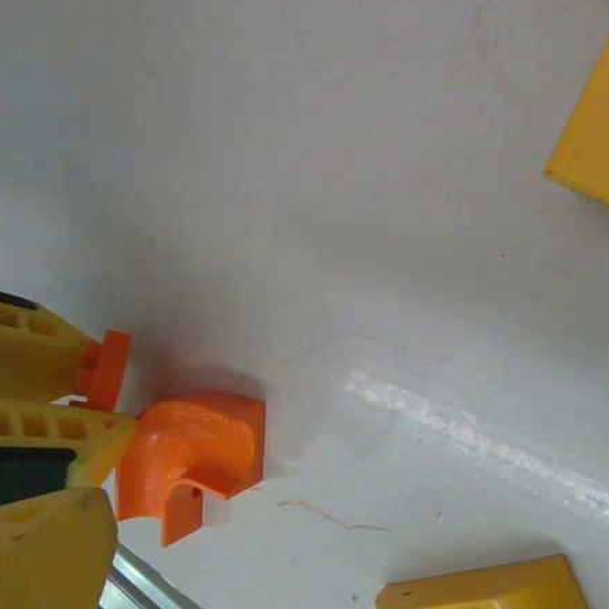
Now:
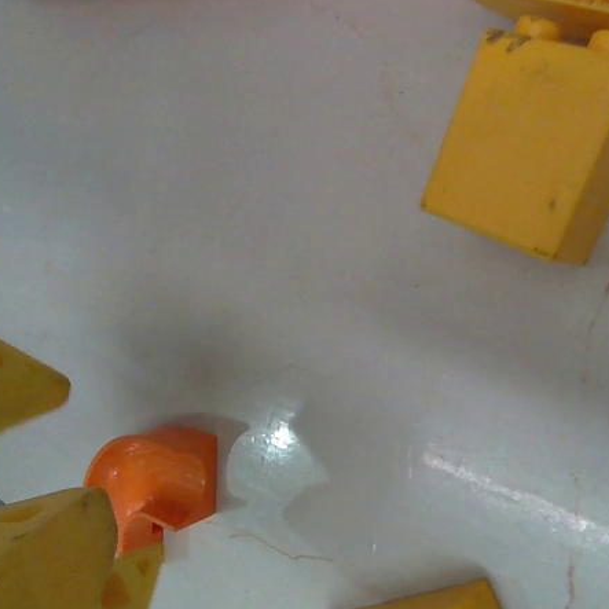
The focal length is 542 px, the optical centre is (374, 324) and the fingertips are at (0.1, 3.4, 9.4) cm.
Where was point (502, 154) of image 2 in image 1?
out of view
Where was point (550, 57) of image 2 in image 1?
out of view
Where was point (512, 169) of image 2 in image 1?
out of view
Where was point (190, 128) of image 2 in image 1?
[238, 73]
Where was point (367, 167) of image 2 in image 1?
[451, 124]
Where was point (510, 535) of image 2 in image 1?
[592, 513]
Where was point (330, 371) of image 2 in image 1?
[398, 341]
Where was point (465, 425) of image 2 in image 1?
[548, 402]
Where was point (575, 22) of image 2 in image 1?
out of view
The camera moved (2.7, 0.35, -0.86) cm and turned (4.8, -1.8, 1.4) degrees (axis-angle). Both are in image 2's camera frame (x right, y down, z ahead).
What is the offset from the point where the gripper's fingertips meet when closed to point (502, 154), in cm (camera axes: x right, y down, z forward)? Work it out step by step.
Same point in image 1: out of view, so can't triangulate
Depth by eye ≈ 10.7 cm
Right of the camera = (x - centre x) × depth / focal length = (502 - 374) × 10.7 / 542 = 2.5 cm
Down from the camera = (y - centre y) × depth / focal length = (154 - 324) × 10.7 / 542 = -3.4 cm
Offset = (right, down, depth) - fingertips = (2.5, -3.4, 10.7) - (0.1, 3.4, 9.4) = (2.4, -6.8, 1.3) cm
Between the fingers? no
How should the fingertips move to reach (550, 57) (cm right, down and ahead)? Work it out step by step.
Same point in image 1: out of view, so can't triangulate
Depth by eye ≈ 10.1 cm
Right of the camera = (x - centre x) × depth / focal length = (550 - 374) × 10.1 / 542 = 3.3 cm
Down from the camera = (y - centre y) × depth / focal length = (57 - 324) × 10.1 / 542 = -5.0 cm
Offset = (right, down, depth) - fingertips = (3.3, -5.0, 10.1) - (0.1, 3.4, 9.4) = (3.2, -8.4, 0.7) cm
Between the fingers? no
